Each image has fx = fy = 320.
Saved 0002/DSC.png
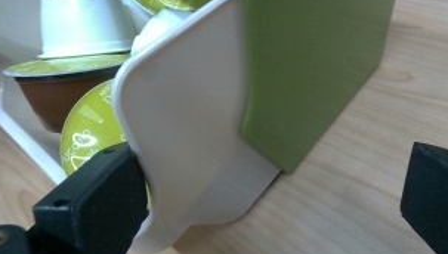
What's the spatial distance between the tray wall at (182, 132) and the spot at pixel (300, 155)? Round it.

4 inches

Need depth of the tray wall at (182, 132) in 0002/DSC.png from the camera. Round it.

4 inches

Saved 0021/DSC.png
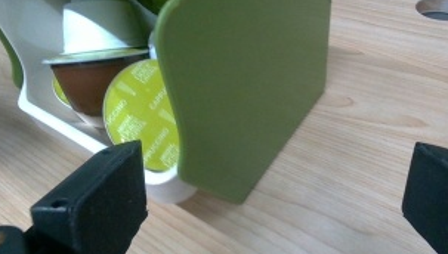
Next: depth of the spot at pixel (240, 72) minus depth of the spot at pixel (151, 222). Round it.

-2 inches

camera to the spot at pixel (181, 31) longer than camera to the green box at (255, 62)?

No

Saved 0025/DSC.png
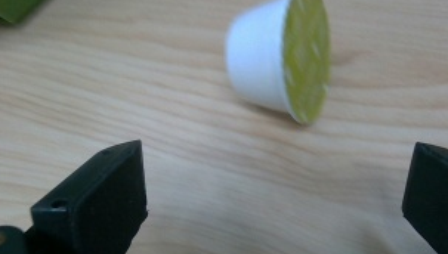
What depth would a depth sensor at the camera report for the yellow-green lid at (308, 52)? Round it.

5 inches

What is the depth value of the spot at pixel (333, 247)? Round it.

4 inches

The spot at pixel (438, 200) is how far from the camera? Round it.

3 inches

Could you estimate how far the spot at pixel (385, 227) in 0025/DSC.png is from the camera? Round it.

4 inches

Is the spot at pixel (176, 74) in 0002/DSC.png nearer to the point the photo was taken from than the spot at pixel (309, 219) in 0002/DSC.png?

Yes

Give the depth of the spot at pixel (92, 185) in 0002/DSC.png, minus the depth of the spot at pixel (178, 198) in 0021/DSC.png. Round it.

-3 inches

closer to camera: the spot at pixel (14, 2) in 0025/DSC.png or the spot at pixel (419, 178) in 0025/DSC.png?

The spot at pixel (419, 178) in 0025/DSC.png

